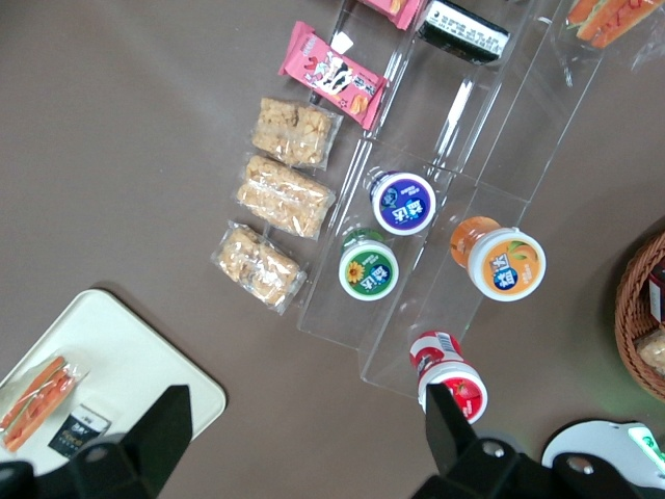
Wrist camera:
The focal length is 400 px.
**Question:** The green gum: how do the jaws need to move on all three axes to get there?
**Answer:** 0.037m to the right, 0.007m up, 0.211m forward.

